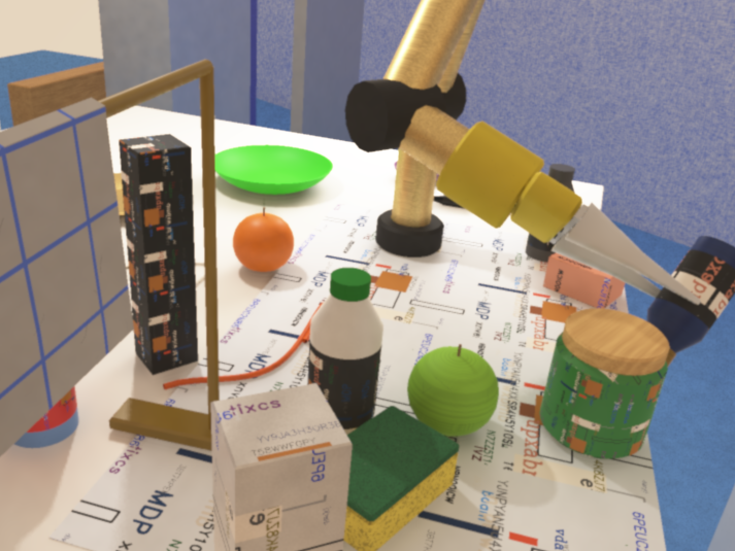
Compute the depth of the box at <581, 282> in camera coordinates. Answer in cm.
Approximately 78.8 centimeters

Can you tell how far the jar at <604, 382> is from the camera? Answer in cm.
Approximately 52.4 centimeters

Between the bowl at <272, 168> and the bottle at <708, 283>, which is further from where the shot was taken?
The bowl

Now find how far the bottle at <708, 283> is from the jar at <604, 382>. Answer in cm.
Approximately 14.5 centimeters

What's the spatial distance between point <200, 332> and the box at <581, 282>? Answer in cm.
Approximately 41.8 centimeters

What's the distance to point <377, 510> from the camera position? Answer in cm.
Approximately 44.1 centimeters

